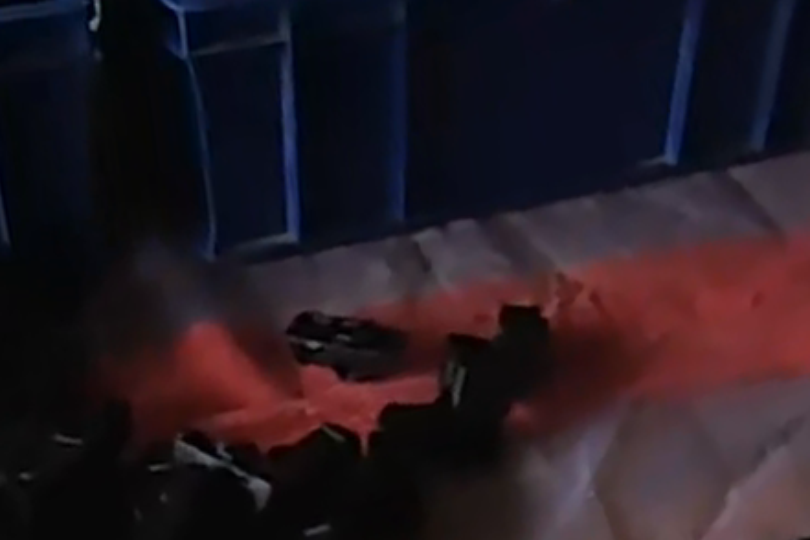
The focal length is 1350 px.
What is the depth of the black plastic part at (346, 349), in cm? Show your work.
Opposite edges: (284, 330), (405, 351)
Actual span ≈ 4.9 cm
Span in pixels = √((405 - 284)² + (351 - 330)²) = 123 px
Distance = focal length × actual span / span in pixels = 1350 × 4.9 / 123 = 53.8 cm
